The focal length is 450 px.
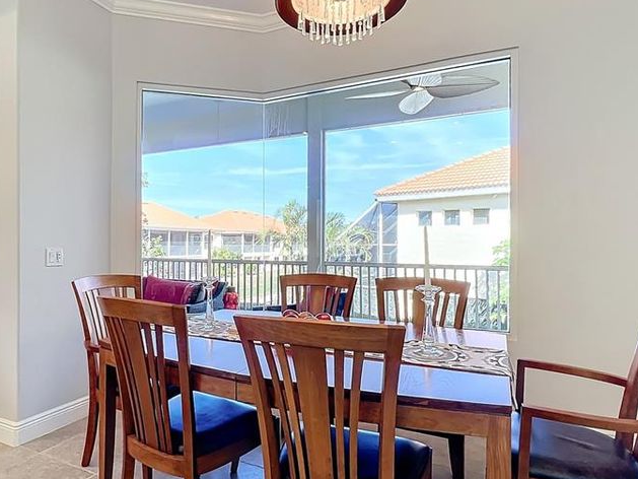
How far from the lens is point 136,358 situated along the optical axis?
1585 mm

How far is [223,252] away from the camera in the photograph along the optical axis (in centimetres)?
458

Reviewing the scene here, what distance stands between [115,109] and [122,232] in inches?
37.3

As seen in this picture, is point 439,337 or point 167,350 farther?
point 439,337

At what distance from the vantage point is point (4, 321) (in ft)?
8.44

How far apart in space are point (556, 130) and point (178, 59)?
2.77m

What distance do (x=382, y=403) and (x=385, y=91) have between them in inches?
128

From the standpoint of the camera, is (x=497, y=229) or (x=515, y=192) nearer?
(x=515, y=192)

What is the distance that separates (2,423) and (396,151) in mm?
4040

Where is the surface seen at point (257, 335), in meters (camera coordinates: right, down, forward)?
(-0.18, 0.28, 1.28)

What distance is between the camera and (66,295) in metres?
2.86

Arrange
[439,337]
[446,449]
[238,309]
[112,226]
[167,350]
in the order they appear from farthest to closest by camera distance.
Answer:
[238,309], [112,226], [446,449], [439,337], [167,350]

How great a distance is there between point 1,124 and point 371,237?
3.42m

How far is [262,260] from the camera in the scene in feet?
14.9

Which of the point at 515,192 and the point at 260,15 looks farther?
the point at 260,15

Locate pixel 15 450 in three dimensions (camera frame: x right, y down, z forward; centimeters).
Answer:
(-180, 125, 245)

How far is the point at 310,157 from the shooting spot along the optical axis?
4.19 meters

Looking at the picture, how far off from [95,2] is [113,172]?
122cm

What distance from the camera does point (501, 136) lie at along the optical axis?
11.2 ft

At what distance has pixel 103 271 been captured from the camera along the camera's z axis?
319cm

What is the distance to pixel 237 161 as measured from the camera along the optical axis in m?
4.10

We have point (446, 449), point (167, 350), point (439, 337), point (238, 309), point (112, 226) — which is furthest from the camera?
point (238, 309)

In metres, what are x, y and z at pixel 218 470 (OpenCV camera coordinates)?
(-0.57, 1.29, 2.42)
